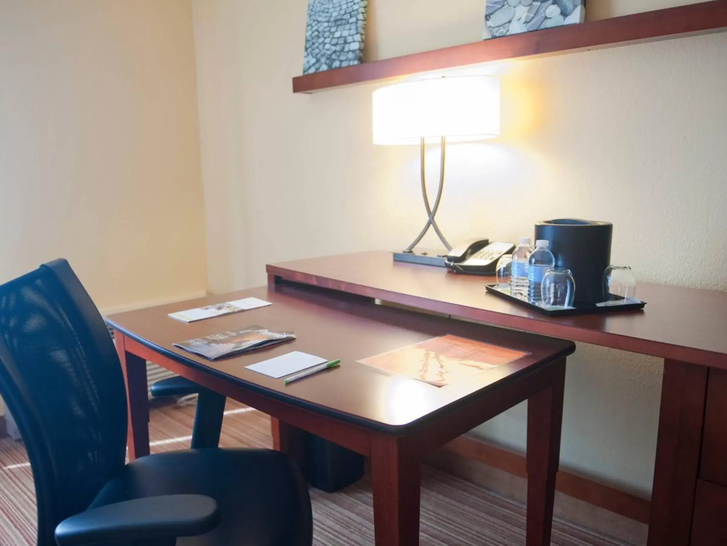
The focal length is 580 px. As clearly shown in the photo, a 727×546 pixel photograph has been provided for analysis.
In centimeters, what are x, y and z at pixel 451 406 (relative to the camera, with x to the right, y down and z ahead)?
(15, 23, 102)

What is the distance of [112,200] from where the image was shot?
283 cm

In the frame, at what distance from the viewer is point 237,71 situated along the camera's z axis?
285 centimetres

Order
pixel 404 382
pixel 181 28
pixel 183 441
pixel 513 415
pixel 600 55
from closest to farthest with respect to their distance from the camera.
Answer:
pixel 404 382
pixel 600 55
pixel 513 415
pixel 183 441
pixel 181 28

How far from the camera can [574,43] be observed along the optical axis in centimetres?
166

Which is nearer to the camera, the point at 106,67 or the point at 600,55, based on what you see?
the point at 600,55

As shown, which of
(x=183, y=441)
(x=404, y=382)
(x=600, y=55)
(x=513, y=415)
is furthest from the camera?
(x=183, y=441)

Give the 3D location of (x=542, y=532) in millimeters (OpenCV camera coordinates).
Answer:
(459, 667, 1522)

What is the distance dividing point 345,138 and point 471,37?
0.68 m

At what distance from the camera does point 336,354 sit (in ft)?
4.27

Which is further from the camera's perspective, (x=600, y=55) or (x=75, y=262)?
(x=75, y=262)

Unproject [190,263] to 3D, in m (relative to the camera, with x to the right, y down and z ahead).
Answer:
(-0.96, -0.05, 3.18)

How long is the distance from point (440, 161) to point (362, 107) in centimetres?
45

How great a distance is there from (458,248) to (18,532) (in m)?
1.70

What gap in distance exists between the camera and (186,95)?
3052 millimetres

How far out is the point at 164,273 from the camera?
10.1 ft

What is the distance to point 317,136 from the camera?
2.55 m

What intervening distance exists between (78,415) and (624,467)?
1.58m

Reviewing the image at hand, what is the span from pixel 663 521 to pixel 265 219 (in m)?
2.17

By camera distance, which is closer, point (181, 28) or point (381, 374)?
point (381, 374)

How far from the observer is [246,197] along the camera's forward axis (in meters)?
2.94

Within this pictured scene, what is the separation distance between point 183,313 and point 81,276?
140 centimetres

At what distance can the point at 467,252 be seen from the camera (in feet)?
5.93
